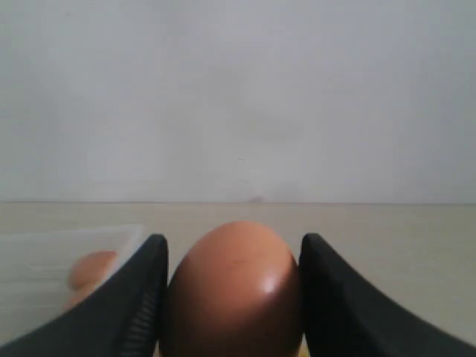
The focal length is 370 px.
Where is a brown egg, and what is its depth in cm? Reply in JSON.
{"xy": [233, 304], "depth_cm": 9.2}
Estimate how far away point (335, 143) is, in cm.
42.6
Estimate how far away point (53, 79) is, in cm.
51.8
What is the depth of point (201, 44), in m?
0.424
